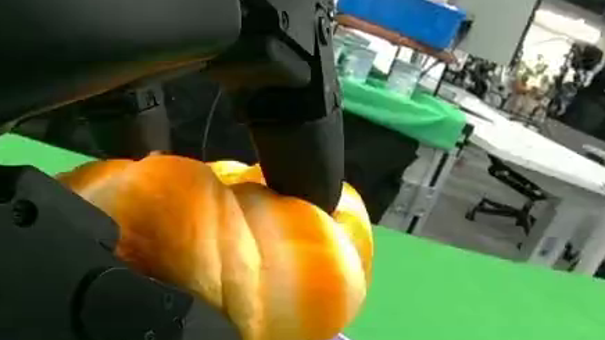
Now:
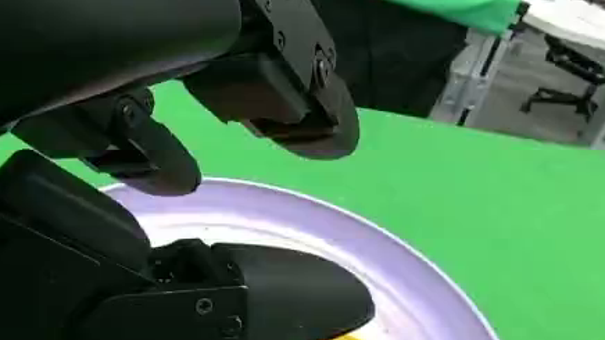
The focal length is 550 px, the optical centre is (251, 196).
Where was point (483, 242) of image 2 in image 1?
out of view
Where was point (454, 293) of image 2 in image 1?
out of view
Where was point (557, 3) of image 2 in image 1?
[497, 125]
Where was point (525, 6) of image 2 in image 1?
[470, 127]
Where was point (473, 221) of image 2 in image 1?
[421, 327]
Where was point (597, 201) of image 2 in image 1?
[533, 315]
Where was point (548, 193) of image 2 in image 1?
[490, 304]
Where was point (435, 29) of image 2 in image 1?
[389, 141]
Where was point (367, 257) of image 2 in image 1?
out of view
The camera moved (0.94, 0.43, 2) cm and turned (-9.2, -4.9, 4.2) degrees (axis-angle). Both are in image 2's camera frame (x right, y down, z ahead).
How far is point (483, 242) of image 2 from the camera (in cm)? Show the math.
Match in image 1: out of view, so can't triangulate
Estimated depth ≈ 33.9 cm
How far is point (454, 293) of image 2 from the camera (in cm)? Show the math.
Match in image 1: out of view, so can't triangulate
Estimated depth ≈ 23.8 cm
